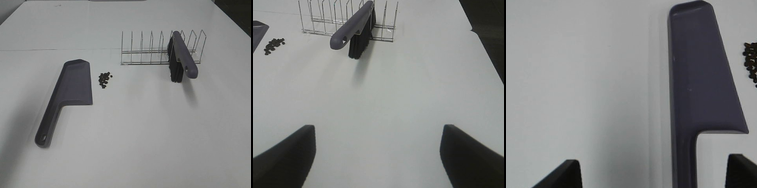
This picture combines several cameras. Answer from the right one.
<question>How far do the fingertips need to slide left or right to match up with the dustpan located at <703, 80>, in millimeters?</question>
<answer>right: 83 millimeters</answer>
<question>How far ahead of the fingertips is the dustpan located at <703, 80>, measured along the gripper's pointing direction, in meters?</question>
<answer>0.284 meters</answer>
